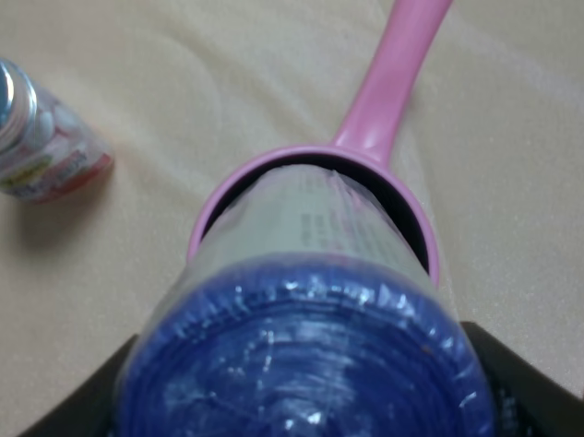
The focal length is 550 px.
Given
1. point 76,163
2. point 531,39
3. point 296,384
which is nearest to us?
point 296,384

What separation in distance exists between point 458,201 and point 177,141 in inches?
4.96

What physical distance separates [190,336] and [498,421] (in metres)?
0.05

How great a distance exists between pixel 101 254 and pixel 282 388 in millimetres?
174

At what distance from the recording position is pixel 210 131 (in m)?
0.24

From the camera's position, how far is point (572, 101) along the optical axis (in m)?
0.26

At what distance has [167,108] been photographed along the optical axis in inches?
9.46

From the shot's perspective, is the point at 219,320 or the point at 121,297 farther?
the point at 121,297

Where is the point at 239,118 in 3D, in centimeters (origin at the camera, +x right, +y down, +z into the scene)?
(-2.3, -4.4, 24.2)

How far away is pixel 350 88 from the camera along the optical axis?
0.813ft

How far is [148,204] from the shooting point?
23.6 centimetres

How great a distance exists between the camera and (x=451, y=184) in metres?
0.25

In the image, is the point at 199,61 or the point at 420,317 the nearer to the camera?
the point at 420,317

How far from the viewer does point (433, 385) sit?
3.14 inches

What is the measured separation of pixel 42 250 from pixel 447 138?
0.590 feet

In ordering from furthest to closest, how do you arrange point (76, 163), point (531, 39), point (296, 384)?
point (531, 39) > point (76, 163) > point (296, 384)

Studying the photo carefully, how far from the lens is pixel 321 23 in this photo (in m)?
0.25

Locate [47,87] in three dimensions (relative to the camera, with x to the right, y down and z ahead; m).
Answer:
(-0.103, -0.055, 0.237)

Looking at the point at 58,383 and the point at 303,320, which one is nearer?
the point at 303,320

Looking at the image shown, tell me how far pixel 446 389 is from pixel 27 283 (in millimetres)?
197

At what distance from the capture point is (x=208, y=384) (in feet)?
0.25

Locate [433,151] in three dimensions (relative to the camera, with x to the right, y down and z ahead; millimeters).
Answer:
(63, -30, 249)

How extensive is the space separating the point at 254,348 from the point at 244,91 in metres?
0.18
